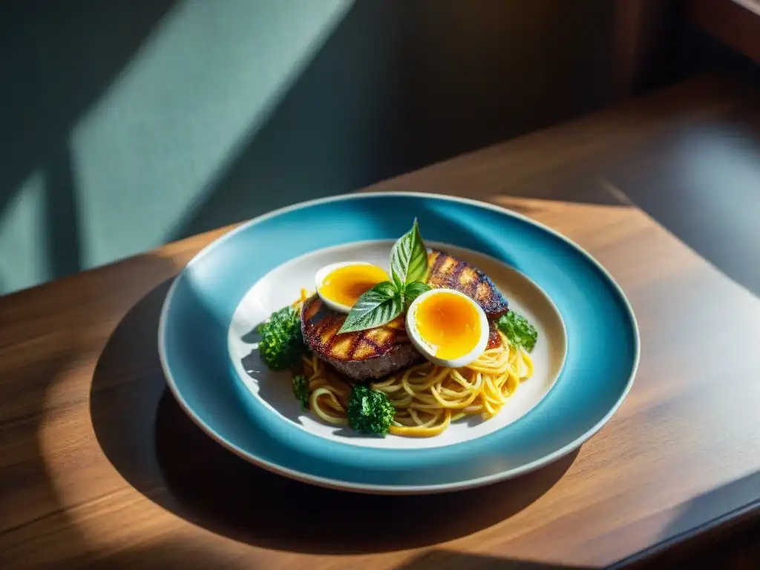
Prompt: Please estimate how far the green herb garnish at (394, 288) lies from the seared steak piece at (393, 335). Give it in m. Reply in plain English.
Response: roughly 0.028 meters

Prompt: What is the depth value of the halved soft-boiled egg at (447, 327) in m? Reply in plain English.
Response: Somewhere near 0.752 meters.

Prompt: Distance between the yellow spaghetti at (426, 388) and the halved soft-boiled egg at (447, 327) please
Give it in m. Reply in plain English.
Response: I get 0.039 meters.

